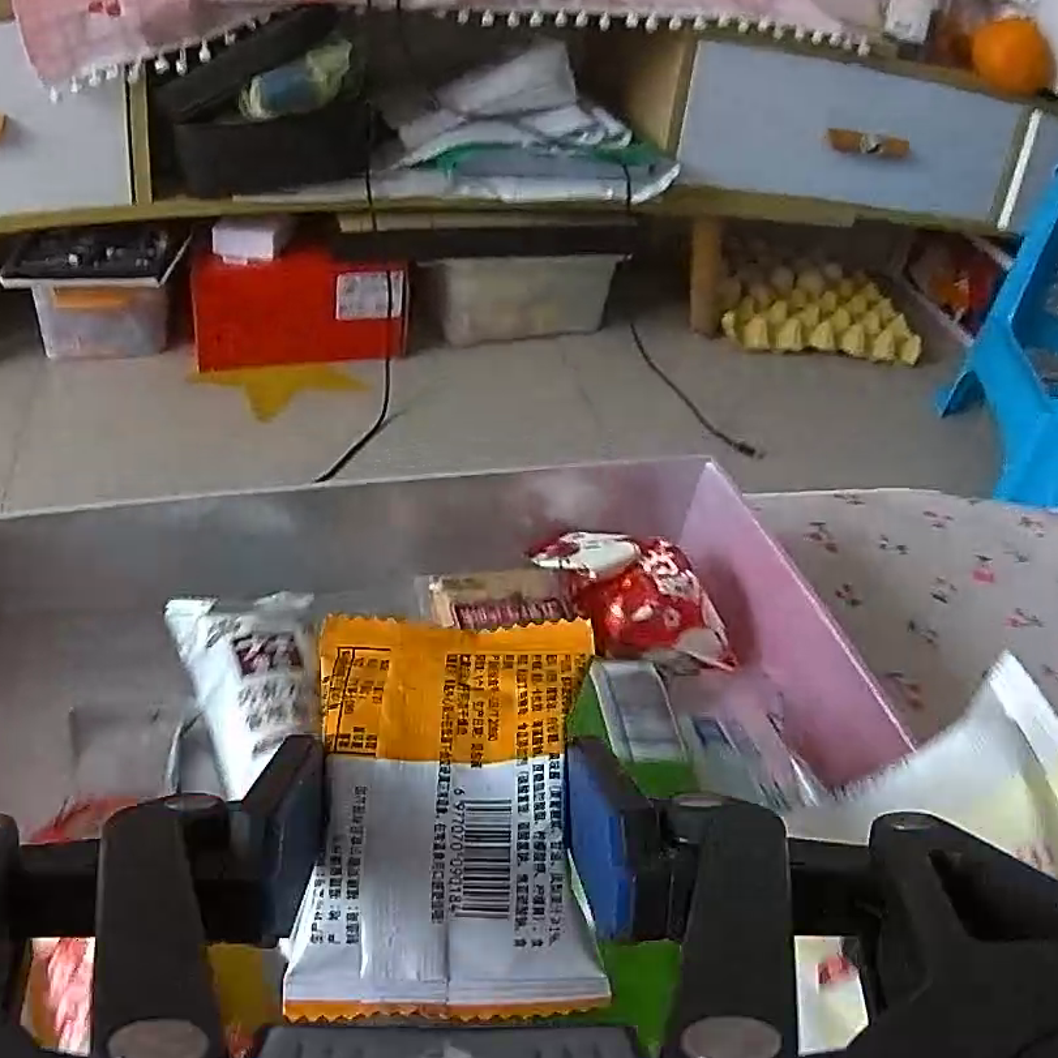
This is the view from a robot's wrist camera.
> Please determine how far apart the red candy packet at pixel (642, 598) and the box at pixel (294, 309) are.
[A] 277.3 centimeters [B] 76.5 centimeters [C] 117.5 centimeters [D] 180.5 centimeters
[B]
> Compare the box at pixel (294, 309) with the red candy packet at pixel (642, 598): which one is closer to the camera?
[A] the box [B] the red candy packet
[B]
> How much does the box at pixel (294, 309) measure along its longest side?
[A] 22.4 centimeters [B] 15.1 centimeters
[A]
